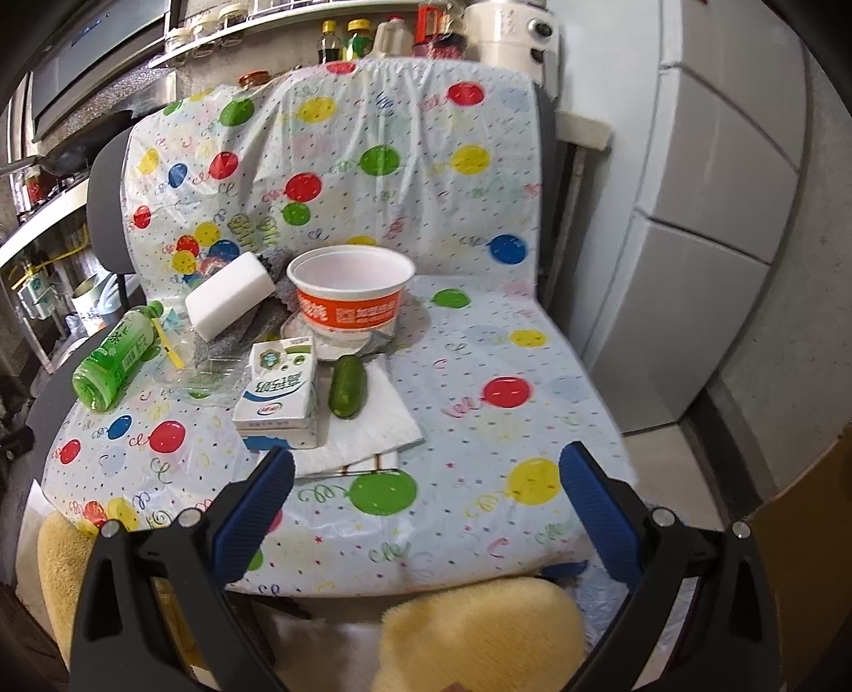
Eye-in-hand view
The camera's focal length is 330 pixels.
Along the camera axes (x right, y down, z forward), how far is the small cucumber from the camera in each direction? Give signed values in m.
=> [-0.069, 0.024, 0.289]
